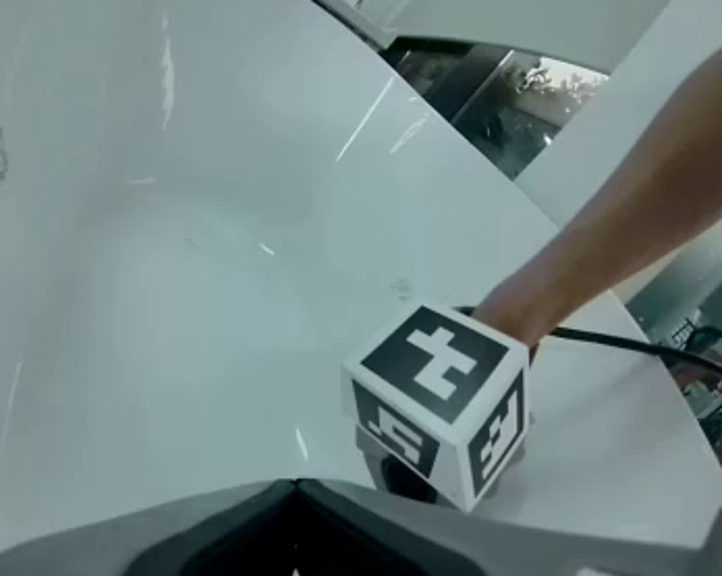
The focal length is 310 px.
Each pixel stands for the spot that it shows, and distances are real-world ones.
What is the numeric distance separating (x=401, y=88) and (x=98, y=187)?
709mm

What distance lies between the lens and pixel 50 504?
0.492ft

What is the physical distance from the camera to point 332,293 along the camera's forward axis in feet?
1.864

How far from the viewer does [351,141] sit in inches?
28.78

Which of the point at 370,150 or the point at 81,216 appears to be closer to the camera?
the point at 81,216

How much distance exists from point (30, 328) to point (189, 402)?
0.224 m

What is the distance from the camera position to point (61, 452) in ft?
0.633

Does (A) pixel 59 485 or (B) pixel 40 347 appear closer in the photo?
(A) pixel 59 485

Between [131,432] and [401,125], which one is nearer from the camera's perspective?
[131,432]

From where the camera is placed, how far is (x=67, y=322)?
29.5 centimetres

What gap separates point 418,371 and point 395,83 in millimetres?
812

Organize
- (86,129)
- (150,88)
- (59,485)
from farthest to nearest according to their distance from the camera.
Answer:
(150,88), (86,129), (59,485)

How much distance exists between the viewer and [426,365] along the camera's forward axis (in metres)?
0.139

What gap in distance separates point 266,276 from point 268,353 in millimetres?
192

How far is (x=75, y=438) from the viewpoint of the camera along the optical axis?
0.215m

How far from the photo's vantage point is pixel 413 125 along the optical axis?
650 millimetres

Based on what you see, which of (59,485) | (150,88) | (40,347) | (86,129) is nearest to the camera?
(59,485)

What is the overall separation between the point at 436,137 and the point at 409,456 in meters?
0.598

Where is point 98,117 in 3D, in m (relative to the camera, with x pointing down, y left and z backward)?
(-0.331, 0.447, -0.414)

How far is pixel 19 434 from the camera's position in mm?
166

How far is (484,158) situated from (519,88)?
3.171 feet

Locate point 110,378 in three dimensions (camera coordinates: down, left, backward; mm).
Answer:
(104, 301, -293)

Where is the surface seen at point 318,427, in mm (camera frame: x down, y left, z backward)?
(197, 55, -409)
